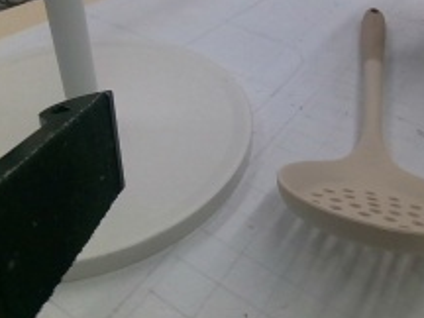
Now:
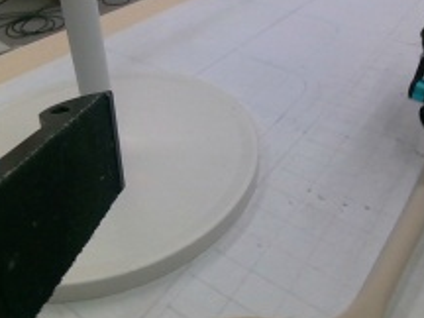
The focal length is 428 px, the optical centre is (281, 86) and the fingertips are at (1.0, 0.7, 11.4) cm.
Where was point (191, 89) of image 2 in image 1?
[180, 59]
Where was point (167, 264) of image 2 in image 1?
[150, 245]
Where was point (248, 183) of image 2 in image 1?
[240, 161]
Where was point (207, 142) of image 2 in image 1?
[196, 115]
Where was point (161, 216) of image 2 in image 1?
[145, 194]
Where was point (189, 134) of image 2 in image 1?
[177, 107]
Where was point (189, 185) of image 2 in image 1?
[176, 161]
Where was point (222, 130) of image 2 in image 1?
[213, 103]
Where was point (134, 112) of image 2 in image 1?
[118, 81]
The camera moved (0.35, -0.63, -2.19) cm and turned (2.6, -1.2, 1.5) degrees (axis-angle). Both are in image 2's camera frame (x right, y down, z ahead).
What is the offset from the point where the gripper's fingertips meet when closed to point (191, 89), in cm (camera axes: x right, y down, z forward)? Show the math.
Match in image 1: (180, 59)
Lens distortion: small
Without the rotation = (180, 59) rotated by (-2.6, 1.2, -1.5) degrees = (189, 81)
Disparity in y = 81 − 89 = -8 px, too small to triangulate
Estimated depth ≈ 36.3 cm
Right of the camera = (x − centre x) × depth ÷ focal length = (191 − 281) × 36.3 ÷ 428 = -7.6 cm
Down from the camera = (y − centre y) × depth ÷ focal length = (89 − 86) × 36.3 ÷ 428 = 0.3 cm
Offset = (right, down, depth) − fingertips = (-7.6, 0.3, 36.3) − (1.0, 0.7, 11.4) = (-8.6, -0.4, 24.9) cm
Between the fingers? no
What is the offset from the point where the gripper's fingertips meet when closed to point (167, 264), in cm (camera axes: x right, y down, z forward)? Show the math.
Match in image 1: (150, 245)
Lens distortion: small
Without the rotation = (150, 245) rotated by (-2.6, 1.2, -1.5) degrees = (162, 270)
Disparity in y = 270 − 264 = 6 px, too small to triangulate
Estimated depth ≈ 22.5 cm
Right of the camera = (x − centre x) × depth ÷ focal length = (167 − 281) × 22.5 ÷ 428 = -6.0 cm
Down from the camera = (y − centre y) × depth ÷ focal length = (264 − 86) × 22.5 ÷ 428 = 9.4 cm
Offset = (right, down, depth) − fingertips = (-6.0, 9.4, 22.5) − (1.0, 0.7, 11.4) = (-7.0, 8.7, 11.1) cm
Between the fingers? no
